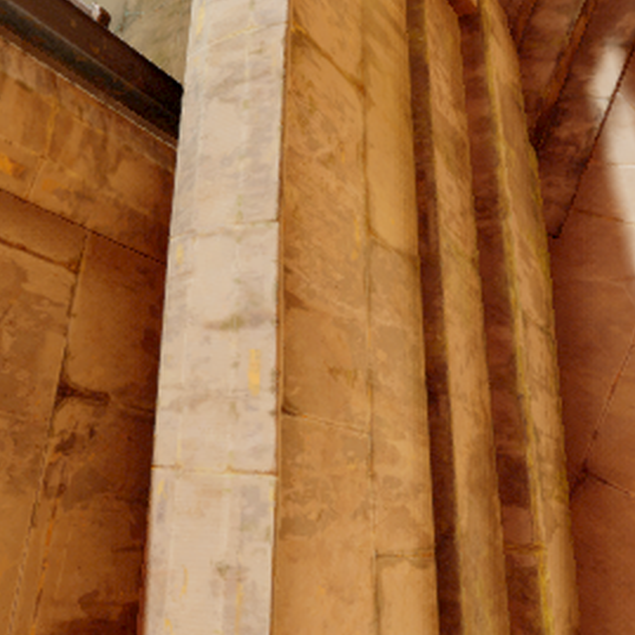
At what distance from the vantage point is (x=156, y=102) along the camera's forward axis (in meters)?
2.20

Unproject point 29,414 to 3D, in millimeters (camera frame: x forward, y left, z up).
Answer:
(1839, 714, -238)

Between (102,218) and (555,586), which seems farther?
(555,586)

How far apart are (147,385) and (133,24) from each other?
265 centimetres

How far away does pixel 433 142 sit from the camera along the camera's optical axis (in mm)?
3035

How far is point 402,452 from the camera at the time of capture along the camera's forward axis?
2.59 metres

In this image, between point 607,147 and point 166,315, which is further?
point 607,147

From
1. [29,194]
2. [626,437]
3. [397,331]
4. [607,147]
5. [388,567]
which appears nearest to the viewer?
[29,194]

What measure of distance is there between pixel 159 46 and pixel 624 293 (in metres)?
2.92

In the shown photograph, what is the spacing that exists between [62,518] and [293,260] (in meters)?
0.89

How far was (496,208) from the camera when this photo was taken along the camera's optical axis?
3571 millimetres

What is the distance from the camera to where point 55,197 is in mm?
1770

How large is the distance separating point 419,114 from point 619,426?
218cm

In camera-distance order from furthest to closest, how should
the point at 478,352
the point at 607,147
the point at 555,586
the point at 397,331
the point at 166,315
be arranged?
the point at 607,147
the point at 555,586
the point at 478,352
the point at 397,331
the point at 166,315

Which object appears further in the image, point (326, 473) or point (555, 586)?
point (555, 586)

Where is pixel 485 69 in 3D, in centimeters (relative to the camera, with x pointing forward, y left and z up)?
(373, -79, 121)

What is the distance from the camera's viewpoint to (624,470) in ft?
14.3

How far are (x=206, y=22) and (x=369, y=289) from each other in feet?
3.21

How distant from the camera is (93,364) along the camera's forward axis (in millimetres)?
2033

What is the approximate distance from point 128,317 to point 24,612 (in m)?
0.77

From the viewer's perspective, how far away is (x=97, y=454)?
206 cm

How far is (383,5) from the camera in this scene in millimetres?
2945

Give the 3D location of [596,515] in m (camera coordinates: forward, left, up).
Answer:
(4.34, -1.29, -0.91)
